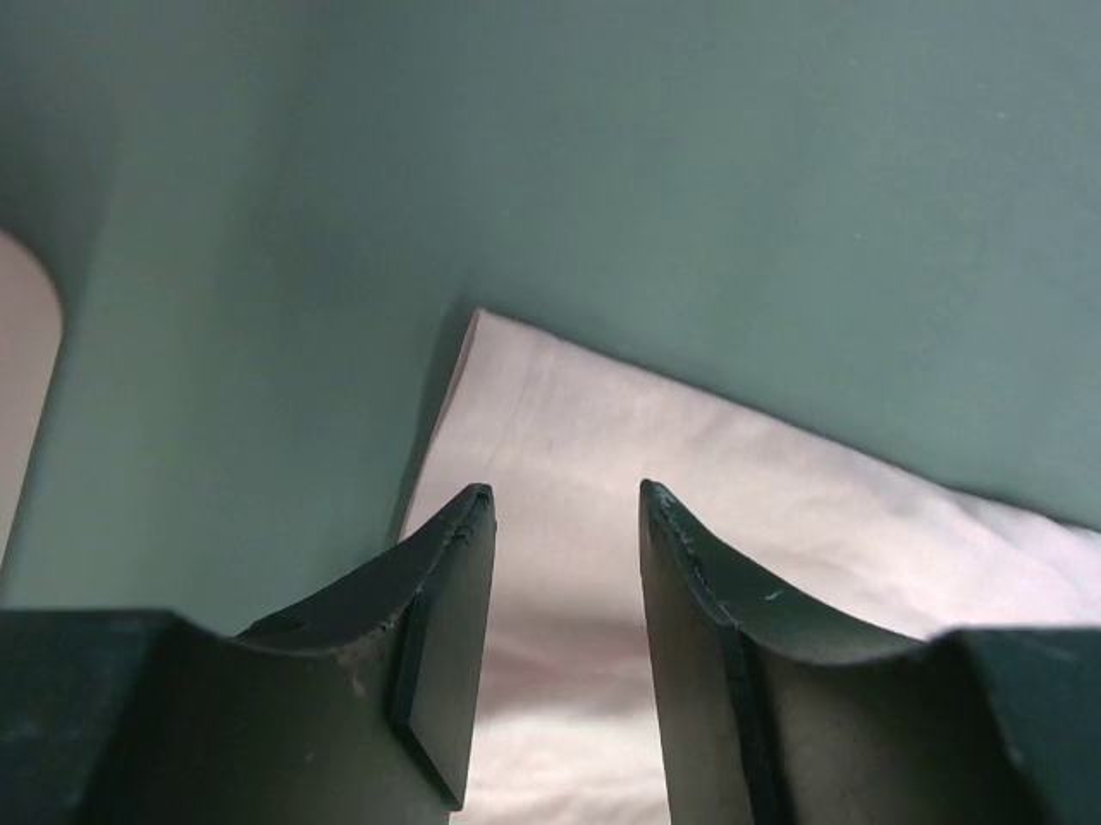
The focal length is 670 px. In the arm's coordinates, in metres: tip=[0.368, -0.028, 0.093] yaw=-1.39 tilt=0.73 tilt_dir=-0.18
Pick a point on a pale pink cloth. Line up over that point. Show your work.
Pale pink cloth: at (826, 518)
Spot straight below the gripper: (502, 433)
Error right in the image ≈ 0.123 m
Error up in the image ≈ -0.042 m
Image right, in the arm's axes = (cos(yaw), sin(yaw)) = (cos(-1.39), sin(-1.39)) = (0.180, -0.984)
Image up, in the arm's axes = (-sin(yaw), cos(yaw)) = (0.984, 0.180)
Move = error right × image right + error up × image up = 0.123 × (0.180, -0.984) + (-0.042) × (0.984, 0.180) = (-0.019, -0.129) m
Goal = tip + move = (0.368, -0.028) + (-0.019, -0.129) = (0.349, -0.157) m
Length of the move = √((-0.019)² + (-0.129)²) = 0.130 m
Lined up before moving (within 0.02 m)? 0.130 ≥ 0.02, so no
